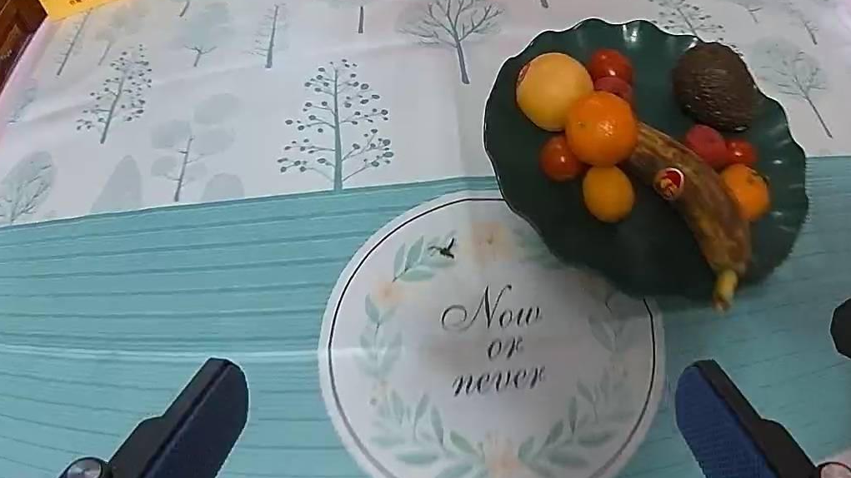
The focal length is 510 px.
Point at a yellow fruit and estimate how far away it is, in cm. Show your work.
Position in the image: (553, 82)
Opposite edges: (528, 117), (574, 58)
Span in pixels = √((574 - 528)² + (117 - 58)²) = 75 px
Real span ≈ 5.1 cm
Depth = focal length · real span / span in pixels = 510 · 5.1 / 75 = 34.7 cm
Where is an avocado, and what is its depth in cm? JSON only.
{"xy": [715, 89], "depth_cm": 32.4}
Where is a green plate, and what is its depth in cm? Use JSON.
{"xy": [646, 254], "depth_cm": 30.3}
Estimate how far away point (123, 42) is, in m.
0.447
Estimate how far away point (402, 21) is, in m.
0.432
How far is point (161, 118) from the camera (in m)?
0.386
